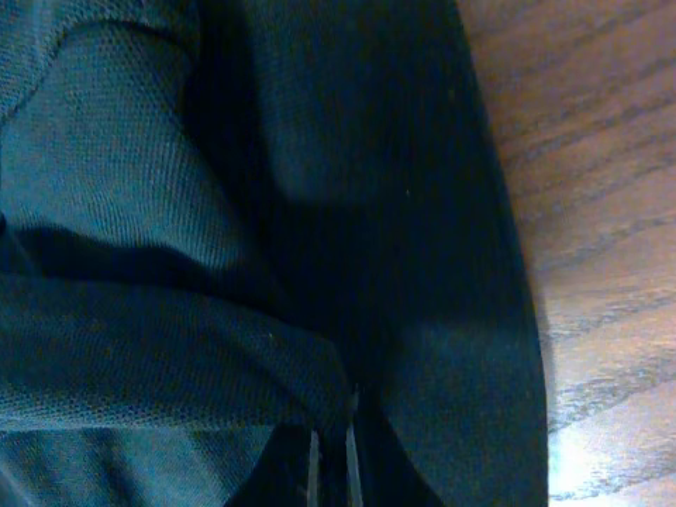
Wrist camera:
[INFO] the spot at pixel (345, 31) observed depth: 9 centimeters.
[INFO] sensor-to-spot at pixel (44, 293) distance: 10 centimeters.
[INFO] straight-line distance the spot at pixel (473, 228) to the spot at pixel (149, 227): 7 centimeters.
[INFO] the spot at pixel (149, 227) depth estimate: 10 centimeters.
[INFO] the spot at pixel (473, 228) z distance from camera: 10 centimeters.
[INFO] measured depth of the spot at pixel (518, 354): 10 centimeters.
